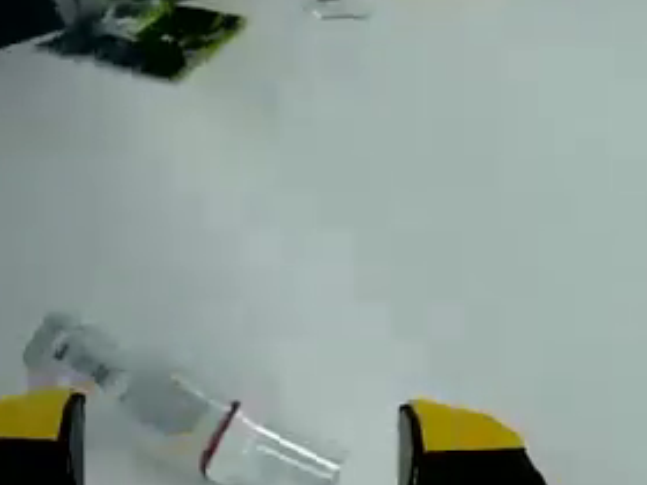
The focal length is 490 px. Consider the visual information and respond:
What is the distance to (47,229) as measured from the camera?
22.5 cm

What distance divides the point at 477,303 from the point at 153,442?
0.153 metres

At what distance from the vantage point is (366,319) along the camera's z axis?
0.699 feet

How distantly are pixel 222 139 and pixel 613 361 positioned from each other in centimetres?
24.9

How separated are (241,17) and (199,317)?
0.979ft

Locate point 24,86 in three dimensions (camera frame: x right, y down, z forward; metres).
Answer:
(-0.228, -0.117, 0.311)

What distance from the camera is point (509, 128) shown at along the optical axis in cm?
31.7

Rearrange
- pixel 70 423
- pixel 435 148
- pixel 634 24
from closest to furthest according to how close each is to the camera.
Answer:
pixel 70 423 < pixel 435 148 < pixel 634 24

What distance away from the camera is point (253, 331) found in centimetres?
20.4

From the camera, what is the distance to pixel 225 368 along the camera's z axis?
0.192m

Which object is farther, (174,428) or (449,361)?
(449,361)

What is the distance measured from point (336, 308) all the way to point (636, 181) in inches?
9.49

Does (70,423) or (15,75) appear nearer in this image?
(70,423)

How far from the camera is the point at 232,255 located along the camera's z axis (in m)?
0.229

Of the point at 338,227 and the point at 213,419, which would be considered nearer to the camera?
the point at 213,419

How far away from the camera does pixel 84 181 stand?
250 mm

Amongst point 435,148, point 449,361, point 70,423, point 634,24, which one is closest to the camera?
point 70,423

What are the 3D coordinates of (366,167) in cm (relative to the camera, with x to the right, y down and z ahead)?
(2.5, -4.2, 27.7)

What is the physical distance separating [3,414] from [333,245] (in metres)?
0.175

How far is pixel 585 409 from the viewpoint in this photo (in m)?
0.190

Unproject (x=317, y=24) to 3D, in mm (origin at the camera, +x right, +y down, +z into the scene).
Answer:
(0, -188, 395)

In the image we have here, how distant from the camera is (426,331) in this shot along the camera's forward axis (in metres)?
0.212

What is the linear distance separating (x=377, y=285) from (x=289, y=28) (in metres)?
0.260
